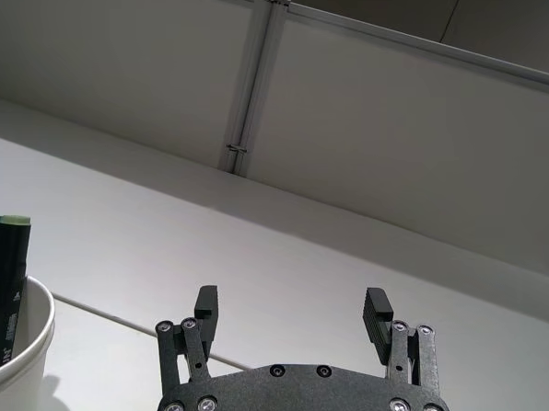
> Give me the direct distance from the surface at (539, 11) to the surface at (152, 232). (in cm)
Approximately 236.6 centimeters.
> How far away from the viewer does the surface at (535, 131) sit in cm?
Depth: 71.6 centimeters.
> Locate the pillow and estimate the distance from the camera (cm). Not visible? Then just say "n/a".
n/a
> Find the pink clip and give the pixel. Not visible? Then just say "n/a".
n/a
